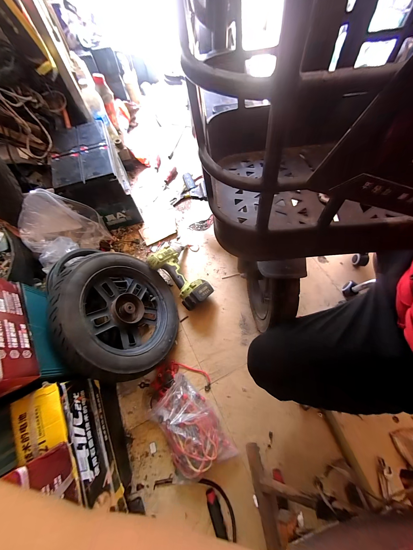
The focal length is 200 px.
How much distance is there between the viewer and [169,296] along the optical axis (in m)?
0.699

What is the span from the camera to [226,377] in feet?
2.114

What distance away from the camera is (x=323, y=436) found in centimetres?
57.9

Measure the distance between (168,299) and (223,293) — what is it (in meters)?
0.212

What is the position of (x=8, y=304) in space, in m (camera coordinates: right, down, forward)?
(-0.369, 0.054, 0.365)

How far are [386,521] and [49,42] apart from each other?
1.446 metres

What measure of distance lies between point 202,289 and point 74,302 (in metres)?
0.366

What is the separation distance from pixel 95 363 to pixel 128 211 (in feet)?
1.970

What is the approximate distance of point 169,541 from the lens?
0.358 feet

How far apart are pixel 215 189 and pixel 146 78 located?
5.067ft

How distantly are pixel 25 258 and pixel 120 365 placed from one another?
1.748 ft

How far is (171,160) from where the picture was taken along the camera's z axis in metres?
1.028

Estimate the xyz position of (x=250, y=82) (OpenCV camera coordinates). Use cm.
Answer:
(2.1, -9.3, 9.4)

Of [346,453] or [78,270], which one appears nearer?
[78,270]

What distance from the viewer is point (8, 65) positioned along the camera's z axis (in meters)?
0.567

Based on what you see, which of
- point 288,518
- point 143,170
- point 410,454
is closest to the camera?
point 288,518

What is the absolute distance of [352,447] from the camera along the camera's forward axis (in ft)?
1.890

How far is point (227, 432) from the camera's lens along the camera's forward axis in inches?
22.70

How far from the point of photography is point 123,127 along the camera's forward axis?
1.095 meters

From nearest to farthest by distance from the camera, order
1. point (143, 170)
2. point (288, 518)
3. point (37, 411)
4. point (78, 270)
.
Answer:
point (288, 518) < point (37, 411) < point (78, 270) < point (143, 170)

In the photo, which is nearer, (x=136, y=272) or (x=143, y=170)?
(x=136, y=272)

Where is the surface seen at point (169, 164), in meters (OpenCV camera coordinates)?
(-0.191, -0.570, 1.013)

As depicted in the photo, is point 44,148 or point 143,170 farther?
point 143,170
